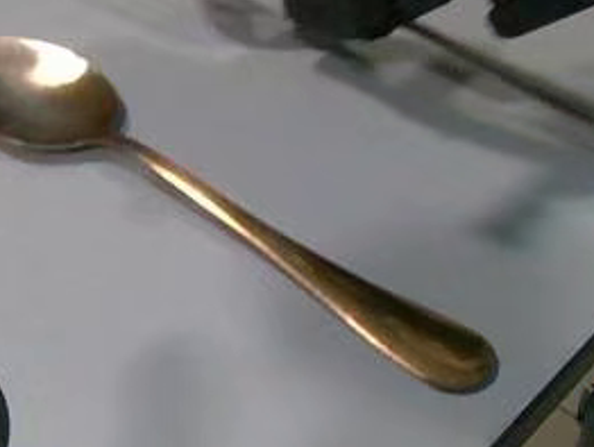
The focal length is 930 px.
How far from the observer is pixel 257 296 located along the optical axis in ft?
0.771

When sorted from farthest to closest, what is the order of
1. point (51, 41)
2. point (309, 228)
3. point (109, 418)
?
point (51, 41) → point (309, 228) → point (109, 418)

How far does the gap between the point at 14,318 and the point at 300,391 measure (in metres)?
0.075

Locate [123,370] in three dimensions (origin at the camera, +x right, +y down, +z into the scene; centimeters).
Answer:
(-4.1, 3.5, 21.7)

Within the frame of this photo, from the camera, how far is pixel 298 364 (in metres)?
0.220

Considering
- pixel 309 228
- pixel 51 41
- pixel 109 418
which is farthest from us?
pixel 51 41

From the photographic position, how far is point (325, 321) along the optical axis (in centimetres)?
22.9

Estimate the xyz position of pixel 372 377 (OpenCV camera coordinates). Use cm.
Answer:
(1.8, 3.7, 21.8)

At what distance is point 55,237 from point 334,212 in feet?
0.250

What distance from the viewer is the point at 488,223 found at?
25.7 cm

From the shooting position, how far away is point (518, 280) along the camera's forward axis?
24.3cm

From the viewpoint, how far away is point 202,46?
31.3 centimetres

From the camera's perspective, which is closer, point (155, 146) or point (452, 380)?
point (452, 380)

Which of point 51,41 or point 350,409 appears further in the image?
point 51,41

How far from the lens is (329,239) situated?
0.251 meters

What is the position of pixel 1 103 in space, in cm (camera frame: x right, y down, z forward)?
(-9.2, -3.7, 29.0)

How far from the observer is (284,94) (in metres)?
0.295

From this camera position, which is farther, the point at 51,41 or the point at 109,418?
the point at 51,41

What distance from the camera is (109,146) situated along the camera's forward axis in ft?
0.908

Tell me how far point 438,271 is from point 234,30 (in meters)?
0.121

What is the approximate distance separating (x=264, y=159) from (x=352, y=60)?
0.055 m

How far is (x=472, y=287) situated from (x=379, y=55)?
0.099 metres

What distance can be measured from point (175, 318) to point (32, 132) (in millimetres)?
88
